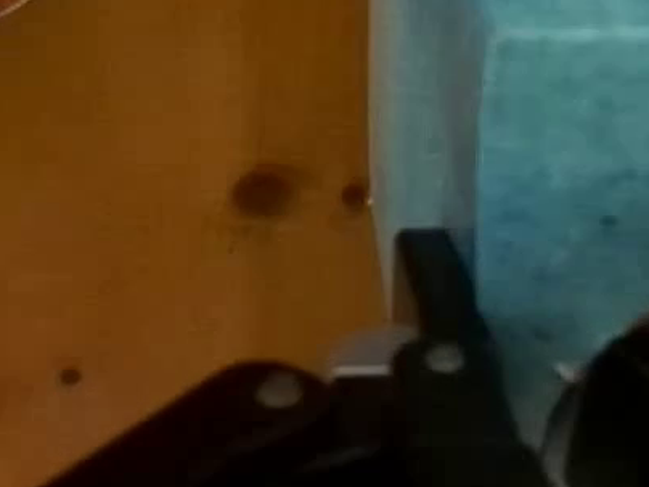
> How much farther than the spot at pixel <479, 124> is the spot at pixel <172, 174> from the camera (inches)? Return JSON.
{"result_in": 12.4}
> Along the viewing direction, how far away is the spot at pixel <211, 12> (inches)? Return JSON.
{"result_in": 16.2}
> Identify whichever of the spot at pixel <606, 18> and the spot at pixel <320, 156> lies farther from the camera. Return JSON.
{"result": "spot at pixel <320, 156>"}
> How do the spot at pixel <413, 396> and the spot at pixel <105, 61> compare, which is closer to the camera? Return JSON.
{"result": "spot at pixel <413, 396>"}
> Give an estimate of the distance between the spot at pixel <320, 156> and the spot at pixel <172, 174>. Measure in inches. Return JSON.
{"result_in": 2.4}
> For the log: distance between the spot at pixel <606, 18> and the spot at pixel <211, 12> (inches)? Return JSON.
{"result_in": 11.9}
